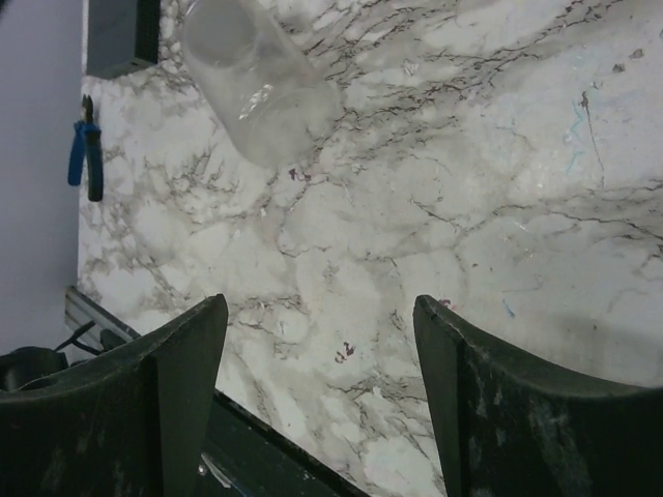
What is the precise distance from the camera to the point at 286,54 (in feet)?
1.001

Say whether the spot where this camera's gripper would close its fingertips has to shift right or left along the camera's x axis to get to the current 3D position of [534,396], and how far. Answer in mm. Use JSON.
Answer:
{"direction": "right", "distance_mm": 35}

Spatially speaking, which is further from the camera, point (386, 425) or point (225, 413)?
point (225, 413)

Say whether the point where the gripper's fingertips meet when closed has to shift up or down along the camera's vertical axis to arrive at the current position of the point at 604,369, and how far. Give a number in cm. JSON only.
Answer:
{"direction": "down", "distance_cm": 3.3}

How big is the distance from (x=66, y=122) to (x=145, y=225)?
328 millimetres

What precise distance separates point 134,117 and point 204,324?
472 millimetres

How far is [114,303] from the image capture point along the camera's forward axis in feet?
1.855

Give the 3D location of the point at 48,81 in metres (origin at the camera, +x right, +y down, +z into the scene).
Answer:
(-0.455, -0.270, 0.636)

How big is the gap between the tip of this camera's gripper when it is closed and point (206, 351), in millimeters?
43

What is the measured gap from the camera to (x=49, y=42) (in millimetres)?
630

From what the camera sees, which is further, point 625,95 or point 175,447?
point 625,95

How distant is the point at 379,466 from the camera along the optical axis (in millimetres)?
263

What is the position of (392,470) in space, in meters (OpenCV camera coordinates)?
(0.036, 0.140, 0.257)

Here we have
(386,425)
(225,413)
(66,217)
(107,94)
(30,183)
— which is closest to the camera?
(386,425)

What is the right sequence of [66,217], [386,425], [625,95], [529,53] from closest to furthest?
[625,95], [529,53], [386,425], [66,217]

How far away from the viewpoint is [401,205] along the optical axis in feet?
0.808

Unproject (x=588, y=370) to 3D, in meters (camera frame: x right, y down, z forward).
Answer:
(0.115, 0.054, 0.182)

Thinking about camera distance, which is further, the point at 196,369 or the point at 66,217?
the point at 66,217

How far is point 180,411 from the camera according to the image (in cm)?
10.5

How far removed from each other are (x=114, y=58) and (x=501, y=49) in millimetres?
460

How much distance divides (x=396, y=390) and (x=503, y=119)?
0.168 metres

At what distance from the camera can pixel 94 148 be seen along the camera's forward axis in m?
0.576

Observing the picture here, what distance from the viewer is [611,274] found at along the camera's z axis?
0.175 m

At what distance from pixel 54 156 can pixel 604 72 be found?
758 millimetres

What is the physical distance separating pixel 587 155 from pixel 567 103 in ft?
0.087

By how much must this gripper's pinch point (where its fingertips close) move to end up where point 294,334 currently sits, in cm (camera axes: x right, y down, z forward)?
(-2.5, 4.5, 16.6)

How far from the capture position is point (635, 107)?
0.550ft
